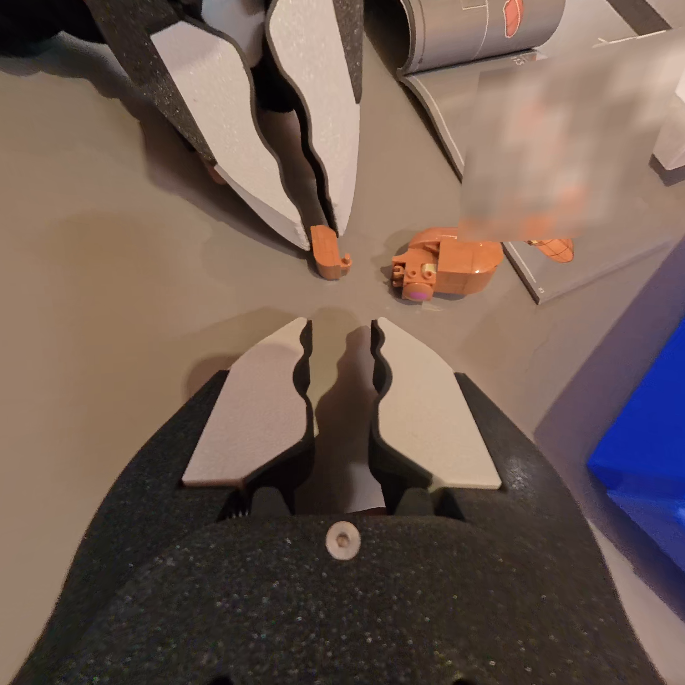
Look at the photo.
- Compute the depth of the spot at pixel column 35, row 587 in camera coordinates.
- 11.5 cm
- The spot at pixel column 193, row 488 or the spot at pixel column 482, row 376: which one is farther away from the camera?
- the spot at pixel column 482, row 376
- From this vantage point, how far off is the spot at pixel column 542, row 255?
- 18.7 cm
